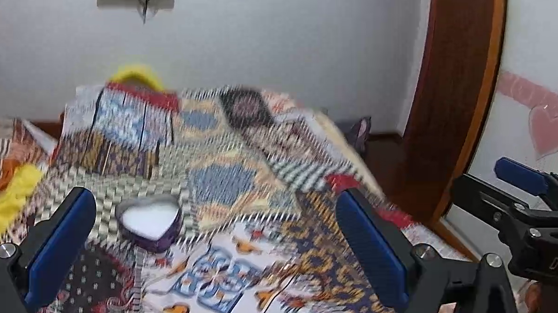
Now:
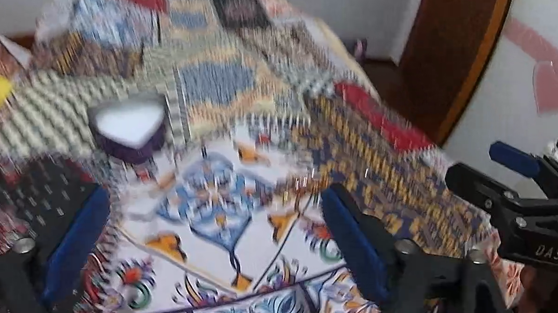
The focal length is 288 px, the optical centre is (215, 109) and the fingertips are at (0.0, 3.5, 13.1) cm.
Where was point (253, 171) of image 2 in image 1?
[247, 259]
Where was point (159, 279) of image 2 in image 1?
out of view
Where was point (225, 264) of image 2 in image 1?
out of view
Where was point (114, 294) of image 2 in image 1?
out of view
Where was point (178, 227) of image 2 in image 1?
[188, 299]
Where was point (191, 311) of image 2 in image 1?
out of view
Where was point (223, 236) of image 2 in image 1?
[221, 305]
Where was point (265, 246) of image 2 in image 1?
[251, 312]
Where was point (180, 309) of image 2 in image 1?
out of view
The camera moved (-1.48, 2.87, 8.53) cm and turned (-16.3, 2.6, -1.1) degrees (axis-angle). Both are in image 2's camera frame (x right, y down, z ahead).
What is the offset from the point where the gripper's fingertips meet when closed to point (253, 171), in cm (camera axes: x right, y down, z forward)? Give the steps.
Same point in image 1: (247, 259)
Lens distortion: too large to triangulate
Estimated depth ≈ 26.2 cm
Right of the camera ≈ 3.5 cm
Down from the camera ≈ 5.8 cm
Offset = (right, down, depth) - fingertips = (3.5, 5.8, 26.2) - (0.0, 3.5, 13.1) = (3.5, 2.3, 13.1) cm
Between the fingers? no
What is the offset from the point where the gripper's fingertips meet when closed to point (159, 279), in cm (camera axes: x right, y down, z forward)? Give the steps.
Same point in image 1: out of view, so can't triangulate
Estimated depth ≈ 15.9 cm
Right of the camera ≈ -3.6 cm
Down from the camera ≈ 11.0 cm
Offset = (right, down, depth) - fingertips = (-3.6, 11.0, 15.9) - (0.0, 3.5, 13.1) = (-3.6, 7.5, 2.8) cm
Between the fingers? no
